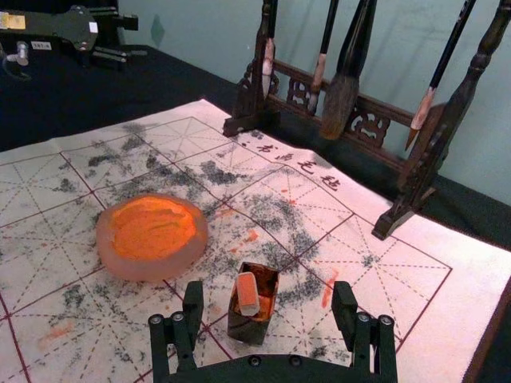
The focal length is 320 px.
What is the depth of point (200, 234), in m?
0.273
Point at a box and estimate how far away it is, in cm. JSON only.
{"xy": [254, 329], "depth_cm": 19.5}
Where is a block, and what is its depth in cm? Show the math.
Position in the image: (248, 298)
Edges: (244, 272), (250, 317)
Size in the image = sqrt((250 - 244)**2 + (317 - 272)**2) = 45 px
Physical size ~ 2.5 cm
Distance from the camera = focal length * physical size / size in the image = 320 * 2.5 / 45 = 17.8 cm
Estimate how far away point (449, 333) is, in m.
0.229
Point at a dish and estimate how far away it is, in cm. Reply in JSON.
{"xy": [144, 269], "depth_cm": 24.3}
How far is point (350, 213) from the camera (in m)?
0.333
